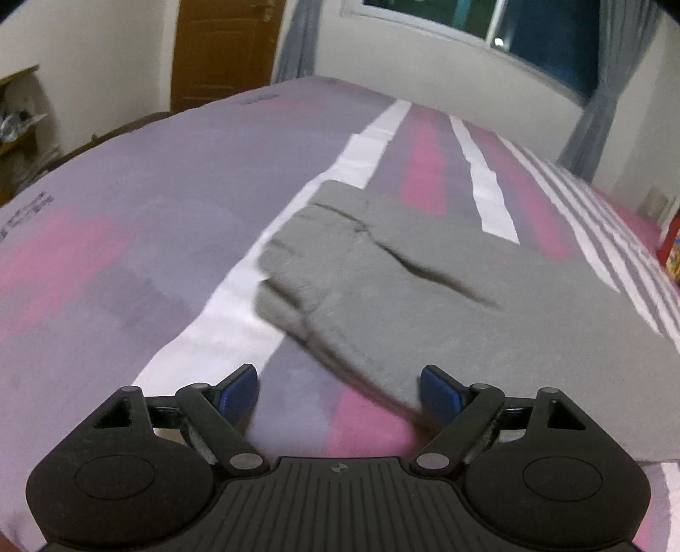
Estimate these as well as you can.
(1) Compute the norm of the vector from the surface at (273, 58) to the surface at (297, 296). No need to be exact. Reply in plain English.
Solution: Best guess: 1.82 m.
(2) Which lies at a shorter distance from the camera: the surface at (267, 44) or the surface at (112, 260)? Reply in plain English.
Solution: The surface at (112, 260) is closer.
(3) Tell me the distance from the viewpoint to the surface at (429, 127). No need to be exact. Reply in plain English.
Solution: The camera is 0.65 m from the surface at (429, 127).
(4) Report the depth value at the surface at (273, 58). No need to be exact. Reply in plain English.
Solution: Its depth is about 1.40 m.
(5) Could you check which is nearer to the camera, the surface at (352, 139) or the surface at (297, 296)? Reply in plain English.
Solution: The surface at (297, 296) is the nearer one.
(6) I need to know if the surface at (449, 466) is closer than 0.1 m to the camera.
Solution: Yes.
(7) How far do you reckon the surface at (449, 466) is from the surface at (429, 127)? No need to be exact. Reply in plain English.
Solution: Looks like 0.75 m.
